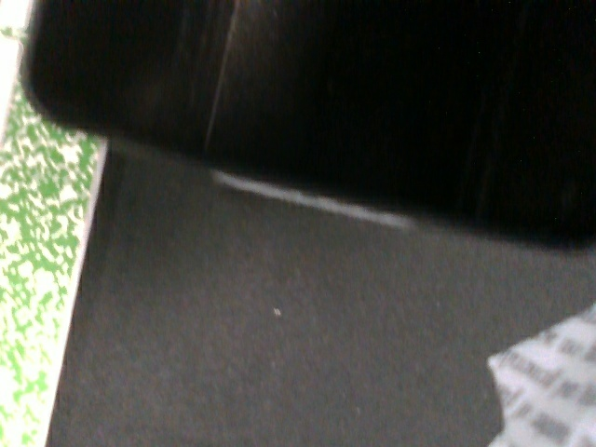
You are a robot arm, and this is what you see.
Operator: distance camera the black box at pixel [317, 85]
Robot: 21.6cm
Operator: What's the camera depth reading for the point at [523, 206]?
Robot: 13.3cm
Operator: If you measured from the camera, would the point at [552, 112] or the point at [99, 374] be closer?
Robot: The point at [552, 112]
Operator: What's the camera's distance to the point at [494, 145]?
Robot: 16.4cm
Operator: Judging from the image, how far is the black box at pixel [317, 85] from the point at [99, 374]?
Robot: 13.9cm
